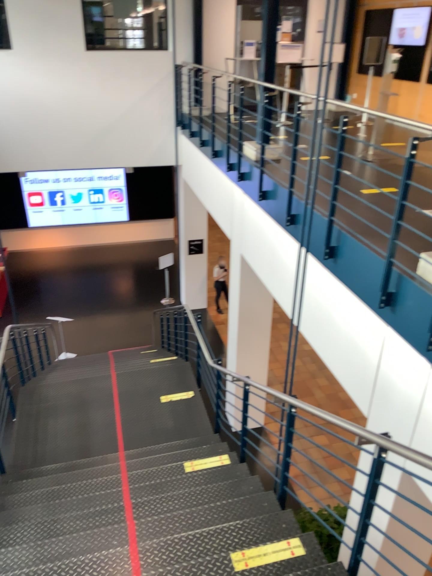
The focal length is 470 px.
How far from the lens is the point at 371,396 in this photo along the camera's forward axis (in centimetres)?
374

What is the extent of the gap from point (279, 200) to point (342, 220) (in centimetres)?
124

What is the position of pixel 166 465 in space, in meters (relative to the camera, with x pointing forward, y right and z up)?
(4.11, -0.42, -1.59)

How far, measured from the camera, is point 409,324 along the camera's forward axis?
3.31 meters

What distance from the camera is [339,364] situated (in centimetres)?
432

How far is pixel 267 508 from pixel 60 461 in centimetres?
235

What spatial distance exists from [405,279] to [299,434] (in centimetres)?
130

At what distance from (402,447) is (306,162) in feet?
8.25

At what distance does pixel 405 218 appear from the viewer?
3043 mm

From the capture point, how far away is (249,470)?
3877 mm

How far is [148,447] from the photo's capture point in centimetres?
460

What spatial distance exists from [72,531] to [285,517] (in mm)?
1431

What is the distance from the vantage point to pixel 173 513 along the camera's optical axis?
3.22 meters

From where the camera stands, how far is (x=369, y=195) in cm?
336

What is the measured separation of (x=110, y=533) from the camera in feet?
10.0

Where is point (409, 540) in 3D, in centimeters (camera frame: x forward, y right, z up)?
(401, 164, -218)

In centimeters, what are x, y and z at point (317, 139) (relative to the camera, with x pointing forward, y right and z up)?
(401, 86, 120)

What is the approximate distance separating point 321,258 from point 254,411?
145 centimetres
